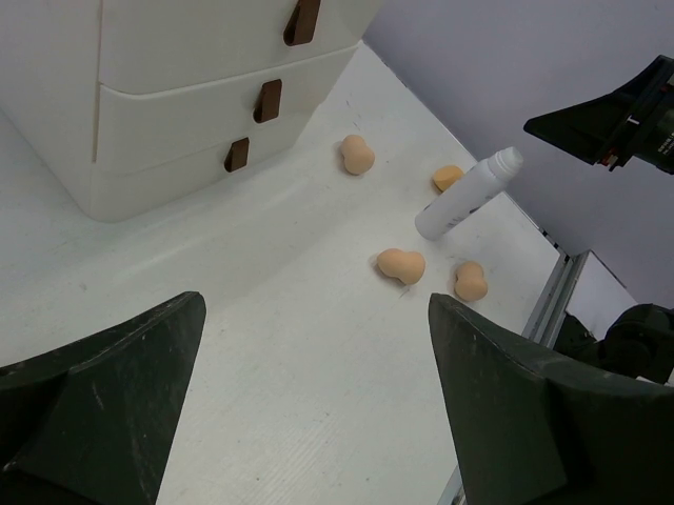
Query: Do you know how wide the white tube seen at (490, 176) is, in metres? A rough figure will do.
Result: About 0.04 m, judging by the image.
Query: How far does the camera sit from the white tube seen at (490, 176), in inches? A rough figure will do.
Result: 18 in or so.
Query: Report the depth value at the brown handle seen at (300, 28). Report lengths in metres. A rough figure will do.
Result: It's 0.30 m away.
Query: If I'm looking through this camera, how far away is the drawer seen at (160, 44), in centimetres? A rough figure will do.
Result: That's 23 cm.
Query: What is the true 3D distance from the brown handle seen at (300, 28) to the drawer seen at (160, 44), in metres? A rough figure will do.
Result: I'd say 0.11 m.
